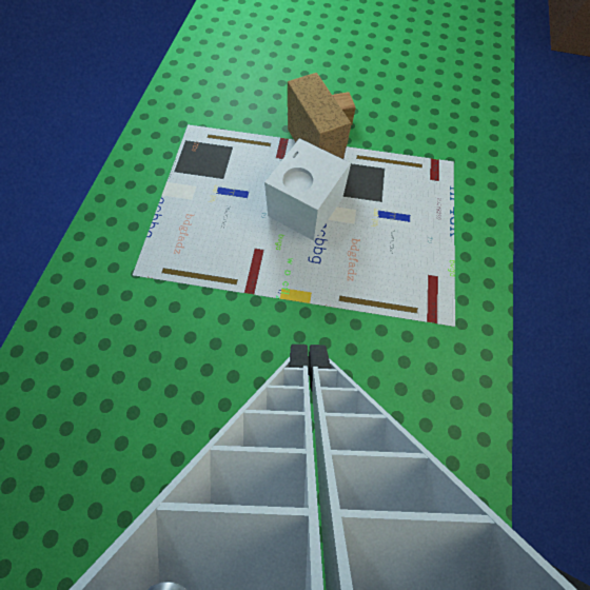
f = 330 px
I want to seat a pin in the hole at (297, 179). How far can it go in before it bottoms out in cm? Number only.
0.7
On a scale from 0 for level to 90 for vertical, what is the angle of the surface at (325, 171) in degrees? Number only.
0
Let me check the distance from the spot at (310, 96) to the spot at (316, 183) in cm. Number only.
13.9
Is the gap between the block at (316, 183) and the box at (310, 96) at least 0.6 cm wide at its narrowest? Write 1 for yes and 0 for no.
1
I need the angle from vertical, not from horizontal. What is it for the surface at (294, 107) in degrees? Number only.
0
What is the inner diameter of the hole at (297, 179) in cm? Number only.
3.8
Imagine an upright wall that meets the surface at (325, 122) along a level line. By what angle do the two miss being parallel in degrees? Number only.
90
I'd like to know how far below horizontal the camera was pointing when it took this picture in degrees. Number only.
69
